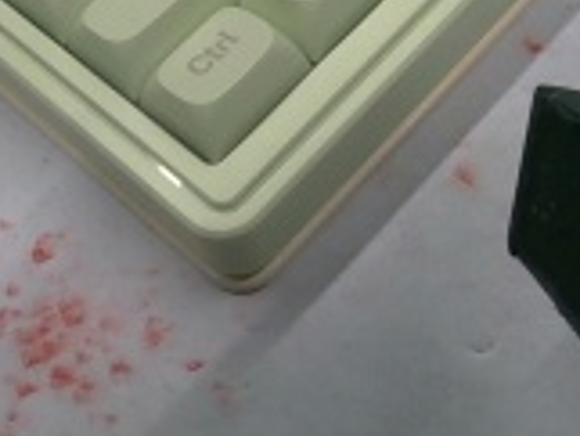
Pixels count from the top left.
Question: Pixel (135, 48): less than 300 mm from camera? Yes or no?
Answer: yes

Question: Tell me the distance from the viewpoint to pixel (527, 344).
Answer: about 123 mm

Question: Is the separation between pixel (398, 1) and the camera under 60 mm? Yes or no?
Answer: no

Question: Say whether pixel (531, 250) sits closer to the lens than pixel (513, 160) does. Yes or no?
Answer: yes

